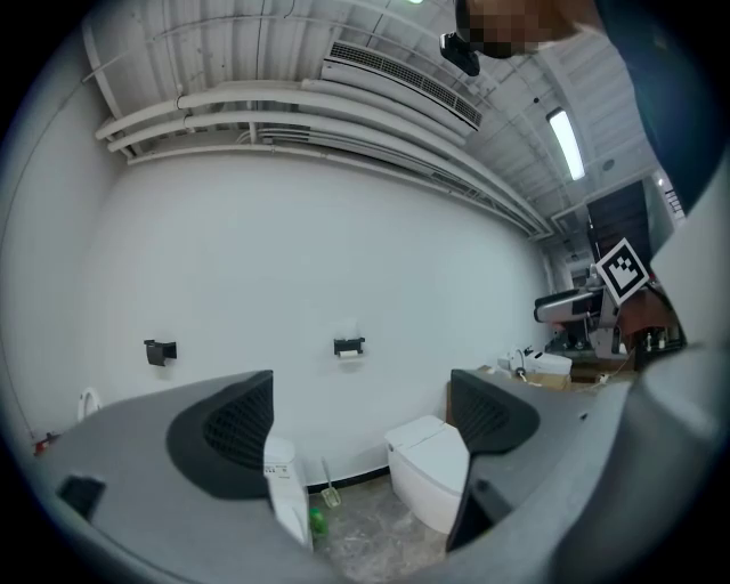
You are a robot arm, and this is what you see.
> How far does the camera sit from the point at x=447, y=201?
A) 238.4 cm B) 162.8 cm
B)
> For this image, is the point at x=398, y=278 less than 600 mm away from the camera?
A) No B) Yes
A)
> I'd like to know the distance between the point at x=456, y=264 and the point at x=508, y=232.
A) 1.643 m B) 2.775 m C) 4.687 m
A)
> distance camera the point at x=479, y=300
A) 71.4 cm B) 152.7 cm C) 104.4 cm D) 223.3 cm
B)
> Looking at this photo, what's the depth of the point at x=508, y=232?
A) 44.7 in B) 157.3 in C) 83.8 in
C)
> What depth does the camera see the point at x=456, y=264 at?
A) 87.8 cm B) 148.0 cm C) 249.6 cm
B)
